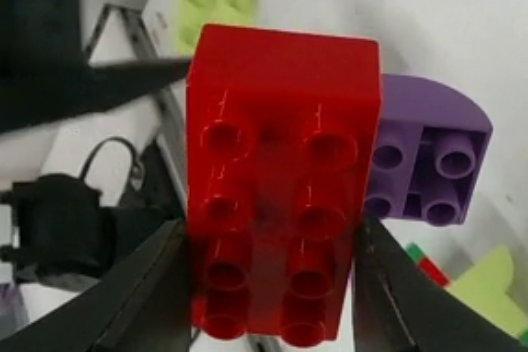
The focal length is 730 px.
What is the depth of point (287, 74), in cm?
12.1
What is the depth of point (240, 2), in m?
0.29
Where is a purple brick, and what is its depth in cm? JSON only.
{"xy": [433, 131], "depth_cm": 15.4}
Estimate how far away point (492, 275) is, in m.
0.35
